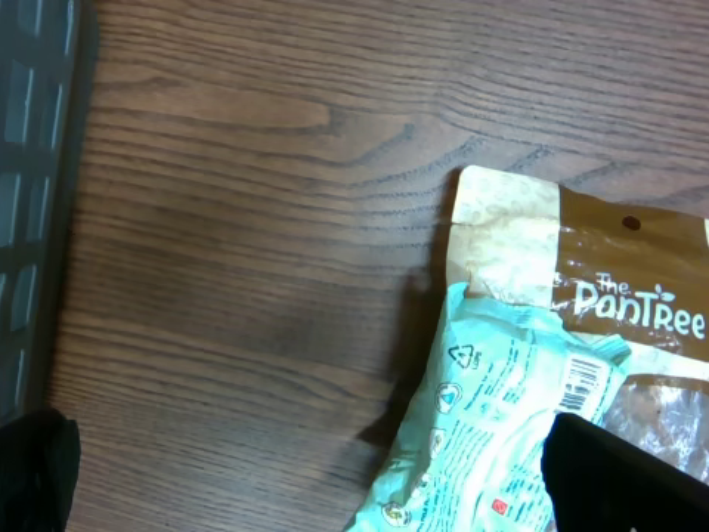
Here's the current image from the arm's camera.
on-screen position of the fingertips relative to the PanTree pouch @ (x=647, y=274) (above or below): below
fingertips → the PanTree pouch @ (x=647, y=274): 17.8 centimetres
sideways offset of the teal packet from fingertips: 8.1 centimetres to the right
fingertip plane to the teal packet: 7.4 centimetres
